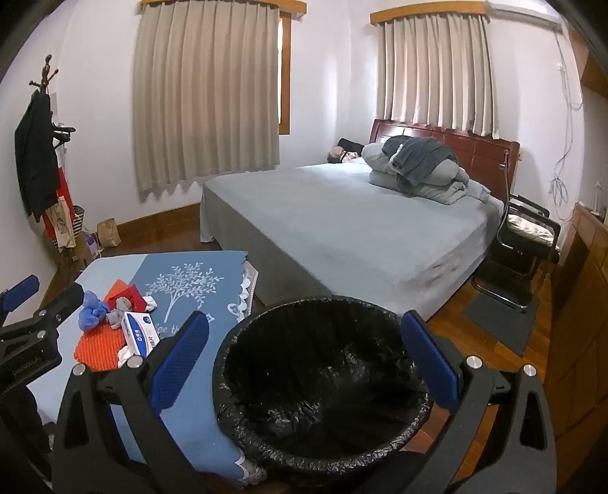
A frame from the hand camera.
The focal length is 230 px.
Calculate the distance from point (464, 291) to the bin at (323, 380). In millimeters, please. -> 1243 millimeters
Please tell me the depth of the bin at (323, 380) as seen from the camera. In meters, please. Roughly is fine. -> 0.43 meters
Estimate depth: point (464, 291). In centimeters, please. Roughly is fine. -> 121 centimeters
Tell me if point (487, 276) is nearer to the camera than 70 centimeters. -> no
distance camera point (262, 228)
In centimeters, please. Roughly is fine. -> 97 centimeters
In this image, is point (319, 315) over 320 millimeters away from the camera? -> yes
